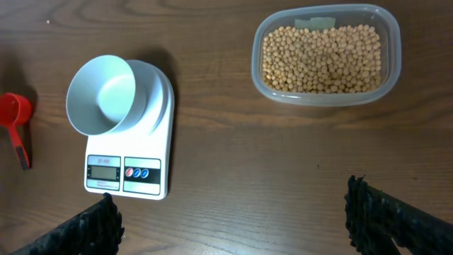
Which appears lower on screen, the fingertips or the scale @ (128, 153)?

the fingertips

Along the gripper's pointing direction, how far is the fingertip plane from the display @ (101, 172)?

23.8 centimetres

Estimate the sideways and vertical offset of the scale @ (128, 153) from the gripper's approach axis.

left 15.5 centimetres / down 12.0 centimetres

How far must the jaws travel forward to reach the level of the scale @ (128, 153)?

24.2 centimetres

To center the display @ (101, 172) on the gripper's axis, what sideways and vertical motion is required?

left 20.4 centimetres / down 15.5 centimetres

